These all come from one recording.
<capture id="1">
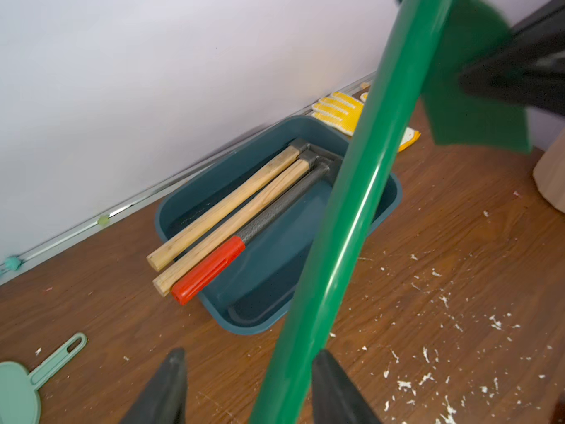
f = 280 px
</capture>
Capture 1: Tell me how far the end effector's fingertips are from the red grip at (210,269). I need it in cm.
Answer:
26.6
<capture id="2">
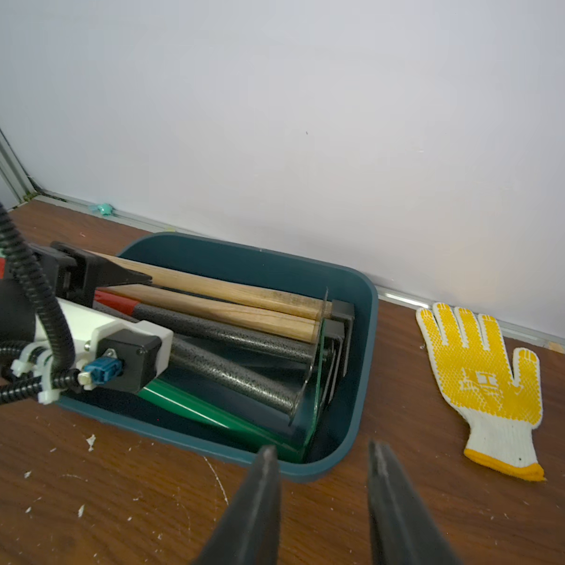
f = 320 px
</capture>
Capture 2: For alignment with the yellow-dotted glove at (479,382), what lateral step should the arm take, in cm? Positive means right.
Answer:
+18.9
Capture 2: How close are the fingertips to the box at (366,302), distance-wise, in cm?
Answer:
31.0
